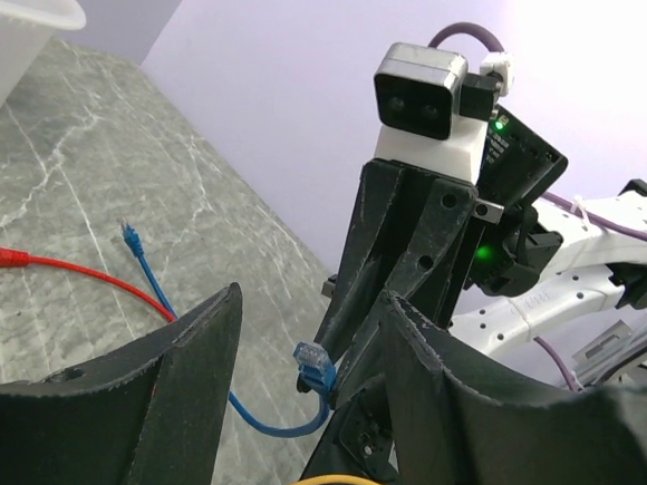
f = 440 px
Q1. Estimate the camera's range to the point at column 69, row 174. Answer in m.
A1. Around 0.482m.

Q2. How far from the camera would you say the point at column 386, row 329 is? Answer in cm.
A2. Around 13.4cm.

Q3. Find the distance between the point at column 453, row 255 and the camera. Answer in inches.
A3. Around 8.8in.

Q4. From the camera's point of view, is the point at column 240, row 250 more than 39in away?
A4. No.

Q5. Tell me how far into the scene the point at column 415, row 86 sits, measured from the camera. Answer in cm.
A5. Around 21.1cm.

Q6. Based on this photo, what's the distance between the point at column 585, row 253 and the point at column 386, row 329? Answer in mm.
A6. Around 337mm.

